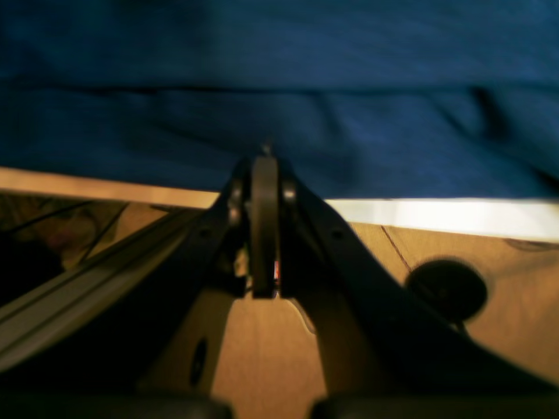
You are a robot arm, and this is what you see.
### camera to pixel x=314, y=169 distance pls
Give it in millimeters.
165 millimeters.

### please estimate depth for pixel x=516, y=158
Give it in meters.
0.151 meters.

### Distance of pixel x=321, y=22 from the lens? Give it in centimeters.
14.8 centimeters.

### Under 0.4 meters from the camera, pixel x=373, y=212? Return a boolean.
True

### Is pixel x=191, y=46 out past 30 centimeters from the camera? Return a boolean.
False

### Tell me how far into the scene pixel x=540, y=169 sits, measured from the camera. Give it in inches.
5.9 inches.

